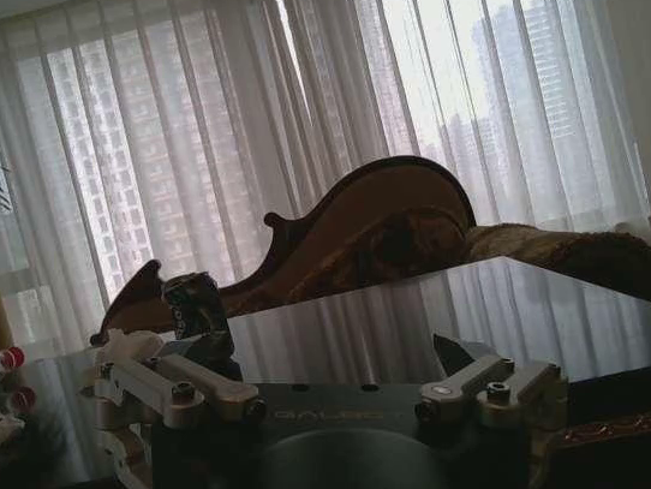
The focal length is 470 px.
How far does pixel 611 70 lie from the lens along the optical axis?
2.491m

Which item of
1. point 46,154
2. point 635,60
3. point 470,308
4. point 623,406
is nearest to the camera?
point 623,406

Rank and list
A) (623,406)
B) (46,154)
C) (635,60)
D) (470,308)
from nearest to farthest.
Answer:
1. (623,406)
2. (470,308)
3. (635,60)
4. (46,154)

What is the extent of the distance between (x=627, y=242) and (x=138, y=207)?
223.3 cm

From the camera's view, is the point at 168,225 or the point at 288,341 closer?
the point at 288,341

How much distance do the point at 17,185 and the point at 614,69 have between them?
326.4 cm

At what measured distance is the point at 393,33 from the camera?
2493 mm

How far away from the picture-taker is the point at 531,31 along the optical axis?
2.487 m

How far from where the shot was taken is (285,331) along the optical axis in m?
0.552

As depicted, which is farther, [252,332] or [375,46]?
[375,46]

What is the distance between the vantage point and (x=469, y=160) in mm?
2532

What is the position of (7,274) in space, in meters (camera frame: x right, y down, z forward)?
(-1.791, 0.170, 2.539)

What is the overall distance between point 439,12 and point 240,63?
108.6cm

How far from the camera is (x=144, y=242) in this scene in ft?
8.287

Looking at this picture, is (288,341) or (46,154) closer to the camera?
(288,341)

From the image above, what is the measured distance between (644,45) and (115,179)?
2.501 m

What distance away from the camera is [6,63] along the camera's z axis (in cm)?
246.3

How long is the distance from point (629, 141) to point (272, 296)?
2.093 meters

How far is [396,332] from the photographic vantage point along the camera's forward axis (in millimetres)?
454

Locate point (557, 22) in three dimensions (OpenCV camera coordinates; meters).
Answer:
(1.215, -1.167, 2.485)

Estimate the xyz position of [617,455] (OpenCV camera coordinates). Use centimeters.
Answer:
(16.9, 12.2, 28.1)

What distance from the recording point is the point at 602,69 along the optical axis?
8.301 feet

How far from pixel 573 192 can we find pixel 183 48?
2.217 metres
